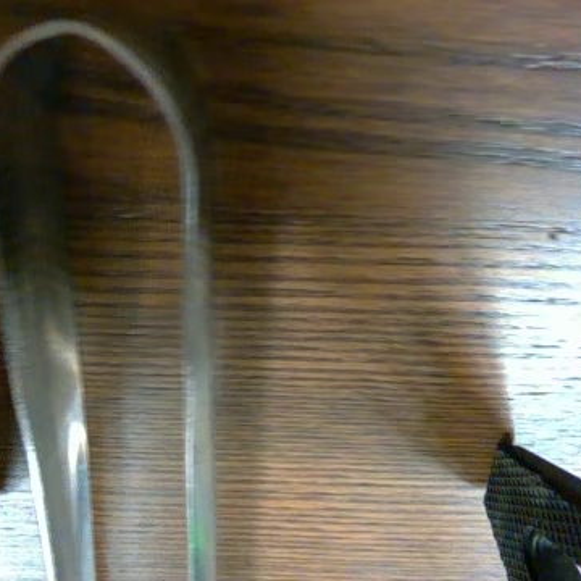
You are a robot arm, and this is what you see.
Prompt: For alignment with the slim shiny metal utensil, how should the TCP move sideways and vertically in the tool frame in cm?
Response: 2.9cm left, 6.3cm up

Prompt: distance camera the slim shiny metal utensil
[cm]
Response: Approximately 6.6cm

